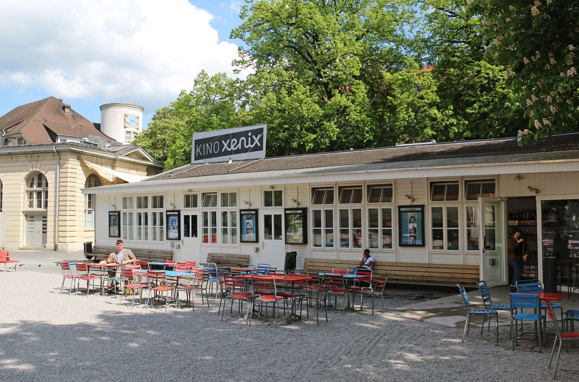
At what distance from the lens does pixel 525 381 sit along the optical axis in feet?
17.3

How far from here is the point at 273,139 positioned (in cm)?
2431

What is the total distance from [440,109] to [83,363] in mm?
20161

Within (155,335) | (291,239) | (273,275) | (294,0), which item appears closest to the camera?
(155,335)

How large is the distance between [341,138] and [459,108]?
5.93 meters

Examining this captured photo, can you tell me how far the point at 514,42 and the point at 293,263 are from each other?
8.36 metres

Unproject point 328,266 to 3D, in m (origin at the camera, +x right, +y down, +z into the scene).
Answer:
(1.14, 2.21, 13.55)

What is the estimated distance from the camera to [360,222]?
43.8ft

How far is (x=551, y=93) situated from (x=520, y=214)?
7.32m

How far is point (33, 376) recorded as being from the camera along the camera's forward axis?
5.57 m

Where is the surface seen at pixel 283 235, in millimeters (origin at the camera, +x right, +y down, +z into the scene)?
(-174, 1391, 14586)

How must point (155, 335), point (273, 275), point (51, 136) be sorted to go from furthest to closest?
1. point (51, 136)
2. point (273, 275)
3. point (155, 335)

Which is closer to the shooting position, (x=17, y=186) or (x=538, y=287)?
(x=538, y=287)

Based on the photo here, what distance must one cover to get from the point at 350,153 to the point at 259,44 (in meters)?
12.7

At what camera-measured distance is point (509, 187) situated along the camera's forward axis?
38.0ft

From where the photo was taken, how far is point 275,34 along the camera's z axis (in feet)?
84.9

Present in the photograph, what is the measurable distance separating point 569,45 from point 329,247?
798 cm

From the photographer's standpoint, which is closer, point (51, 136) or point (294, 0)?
point (294, 0)

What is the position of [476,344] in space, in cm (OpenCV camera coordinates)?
(277, 228, 683)

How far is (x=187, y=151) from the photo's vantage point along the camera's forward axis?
2770 cm

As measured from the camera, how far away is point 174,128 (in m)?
36.9

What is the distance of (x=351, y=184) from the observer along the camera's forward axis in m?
13.6

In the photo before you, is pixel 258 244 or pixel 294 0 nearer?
pixel 258 244
